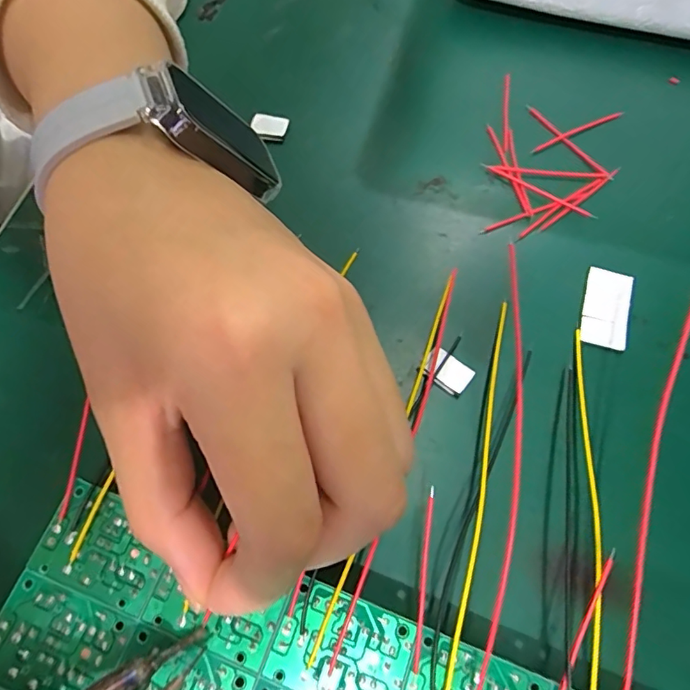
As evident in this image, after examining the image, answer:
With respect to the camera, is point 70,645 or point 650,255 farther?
point 650,255

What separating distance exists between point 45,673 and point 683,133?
295 millimetres

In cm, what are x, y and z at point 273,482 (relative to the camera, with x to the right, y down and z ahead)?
(-1.3, 2.6, 9.2)

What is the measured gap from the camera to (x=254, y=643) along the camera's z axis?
127 mm

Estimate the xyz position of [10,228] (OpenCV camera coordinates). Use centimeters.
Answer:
(-13.0, -4.5, 18.9)

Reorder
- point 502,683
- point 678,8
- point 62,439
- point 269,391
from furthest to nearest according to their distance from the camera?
point 678,8 → point 62,439 → point 502,683 → point 269,391

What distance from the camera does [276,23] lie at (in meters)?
0.23

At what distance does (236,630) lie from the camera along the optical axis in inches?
5.04

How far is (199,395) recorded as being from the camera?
3.49 inches

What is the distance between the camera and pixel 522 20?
227 mm

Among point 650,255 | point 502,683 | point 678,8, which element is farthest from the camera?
point 678,8

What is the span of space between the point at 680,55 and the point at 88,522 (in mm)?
302

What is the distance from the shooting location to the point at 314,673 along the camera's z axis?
12.4cm

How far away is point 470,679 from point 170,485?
9.0 centimetres

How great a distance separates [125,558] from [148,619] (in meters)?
0.02

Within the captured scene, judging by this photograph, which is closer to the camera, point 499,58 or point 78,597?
point 78,597

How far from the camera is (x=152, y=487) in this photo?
115 millimetres

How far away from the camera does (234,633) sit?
5.03 inches

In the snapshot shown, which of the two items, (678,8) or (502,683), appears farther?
(678,8)

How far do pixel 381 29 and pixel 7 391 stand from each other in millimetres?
220

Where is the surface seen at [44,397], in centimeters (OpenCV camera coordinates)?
(-10.2, 1.8, 16.6)

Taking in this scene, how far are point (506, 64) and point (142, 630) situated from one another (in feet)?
0.84

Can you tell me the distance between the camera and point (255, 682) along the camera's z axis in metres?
0.12
